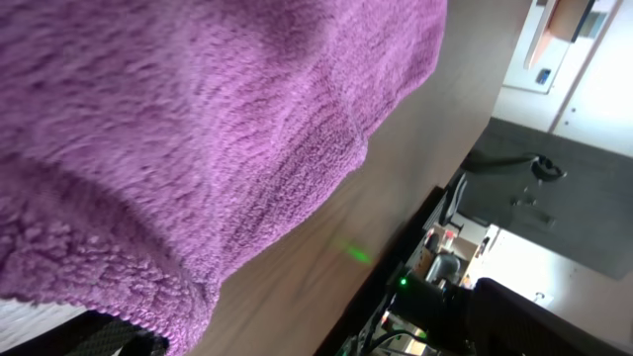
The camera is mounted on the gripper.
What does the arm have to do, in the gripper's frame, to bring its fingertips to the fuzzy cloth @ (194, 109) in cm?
4.2cm left, 4.5cm up, 3.8cm forward.
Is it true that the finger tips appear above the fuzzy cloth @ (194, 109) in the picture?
No.
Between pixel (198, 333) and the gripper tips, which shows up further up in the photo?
The gripper tips.
